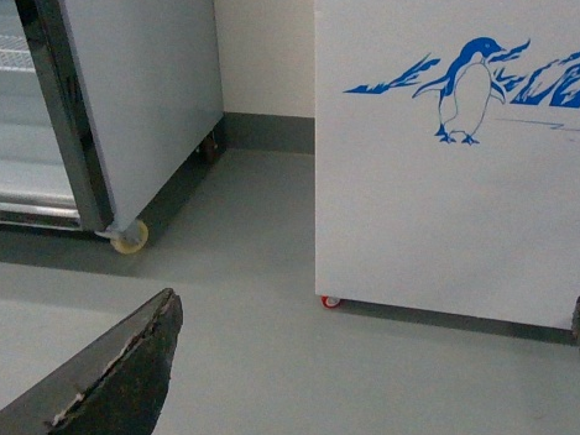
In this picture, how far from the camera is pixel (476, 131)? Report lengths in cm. 55.4 cm.
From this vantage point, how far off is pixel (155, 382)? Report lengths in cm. 9.2 cm.
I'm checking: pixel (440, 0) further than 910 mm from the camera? No.
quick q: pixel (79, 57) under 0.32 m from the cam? No.
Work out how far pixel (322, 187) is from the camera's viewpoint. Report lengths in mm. 655 mm.
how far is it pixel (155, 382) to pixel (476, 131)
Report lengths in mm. 537 mm.
